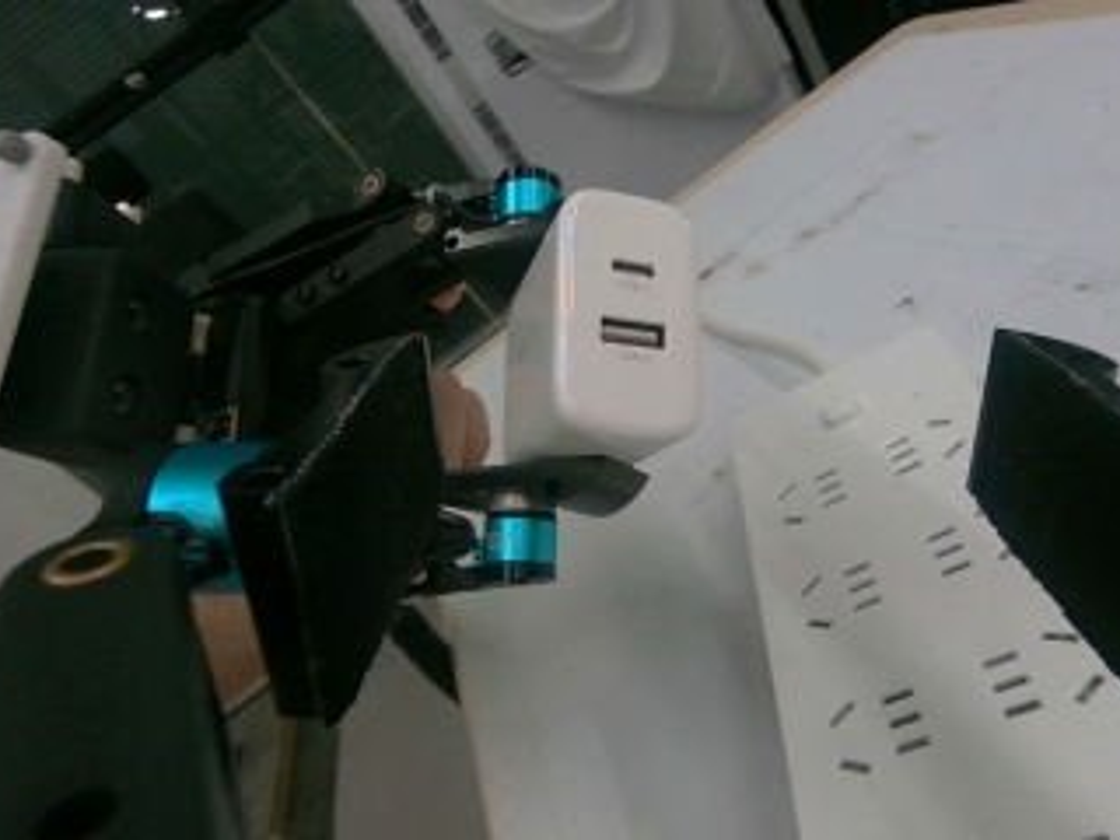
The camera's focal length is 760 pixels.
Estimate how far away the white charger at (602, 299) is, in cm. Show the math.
True size ~ 5.2 cm
Edge pixels: (602, 190), (602, 453)
Size in the image = 453 - 190 = 263 px
Distance = focal length * true size / size in the image = 760 * 5.2 / 263 = 15.0 cm
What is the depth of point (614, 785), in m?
0.245
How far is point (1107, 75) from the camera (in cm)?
40.4
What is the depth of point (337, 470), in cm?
8.0
